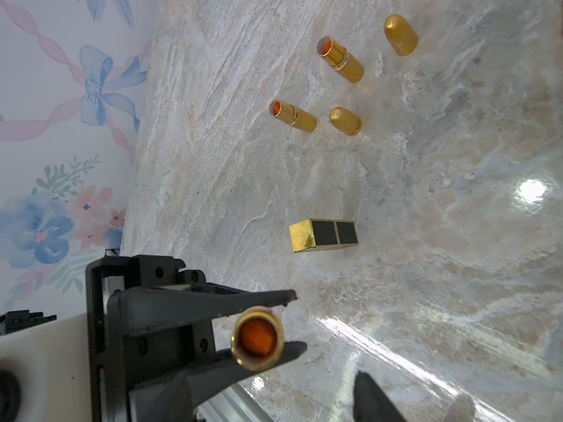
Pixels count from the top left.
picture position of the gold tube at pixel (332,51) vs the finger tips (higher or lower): higher
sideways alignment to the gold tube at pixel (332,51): 5 cm right
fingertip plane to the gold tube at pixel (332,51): 23 cm
